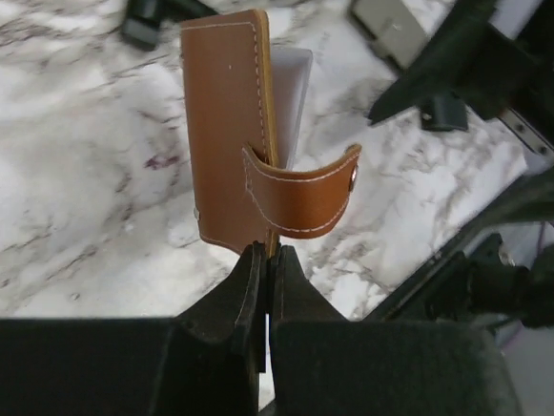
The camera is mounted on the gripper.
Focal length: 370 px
Q: Tell me if point column 107, row 240 is nearer to the camera than 60cm.
A: yes
Q: the depth at point column 232, row 383? Reply in plain English.
A: It's 5.7cm away.
Q: How far away does point column 412, row 154 sit from the point where this was shot? Reply in plain English.
A: 43.5cm from the camera.
Q: Does point column 62, row 121 lie beyond 16cm of the camera?
A: yes
Q: From the camera's point of view, how much farther is point column 211, row 211 than point column 256, row 74? Reply in plain English.
A: by 4.5cm
Q: Could you check if point column 230, row 148 is closer to the camera than 30cm?
A: yes
Q: Please compute the straight-line distance between point column 232, row 383 and point column 412, row 154. Reply in plain English.
A: It comes to 42.2cm.
